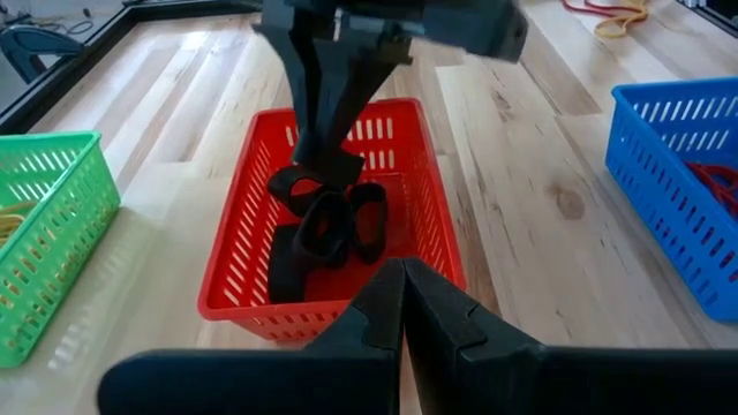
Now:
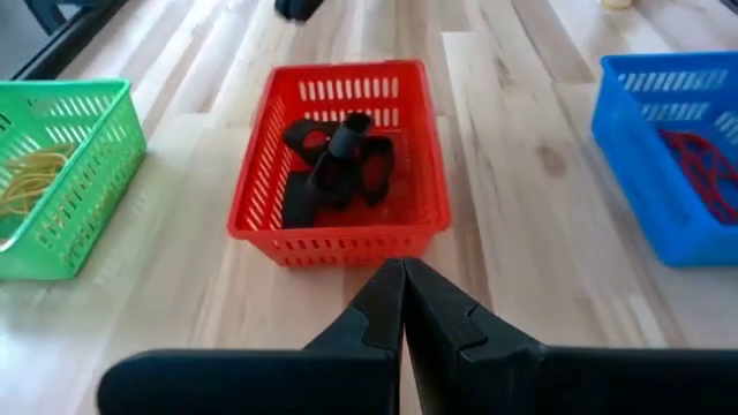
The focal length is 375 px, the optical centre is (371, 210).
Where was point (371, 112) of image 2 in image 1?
[365, 155]
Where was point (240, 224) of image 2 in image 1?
[214, 301]
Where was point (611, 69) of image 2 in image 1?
[624, 99]
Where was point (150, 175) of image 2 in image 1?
[122, 234]
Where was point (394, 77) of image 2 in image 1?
[389, 117]
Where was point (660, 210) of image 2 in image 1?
[703, 257]
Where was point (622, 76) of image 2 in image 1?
[636, 106]
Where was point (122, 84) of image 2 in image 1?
[90, 136]
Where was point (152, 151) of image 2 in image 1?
[127, 206]
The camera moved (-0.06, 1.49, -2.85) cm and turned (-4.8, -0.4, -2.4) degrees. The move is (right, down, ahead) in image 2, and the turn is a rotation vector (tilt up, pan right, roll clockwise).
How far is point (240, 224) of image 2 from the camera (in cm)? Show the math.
Same point in image 1: (214, 301)
Lens distortion: small
Without the rotation = (214, 301) rotated by (4.8, 0.4, 2.4) degrees = (217, 262)
Shift in y = 262 - 224 = 38 px
Pixels from centre = 262 - 210 = 52 px
Depth = (focal length * move down - pixels from centre * move ahead) / shift = (375 * 1.49 - 52 * (-2.85)) / 38 = (558.75 - (-148.2)) / 38 = 706.95 / 38 = 18.6 cm
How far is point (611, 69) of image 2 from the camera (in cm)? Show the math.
Same point in image 1: (624, 99)
Lens distortion: small
Without the rotation = (624, 99) rotated by (4.8, 0.4, 2.4) degrees = (640, 75)
Shift in x = 640 - 611 = 29 px
Pixels from centre = 640 - 371 = 269 px
Depth = (focal length * move right - pixels from centre * move ahead) / shift = (375 * (-0.06) - 269 * (-2.85)) / 29 = (-22.5 - (-766.65)) / 29 = 744.15 / 29 = 25.7 cm
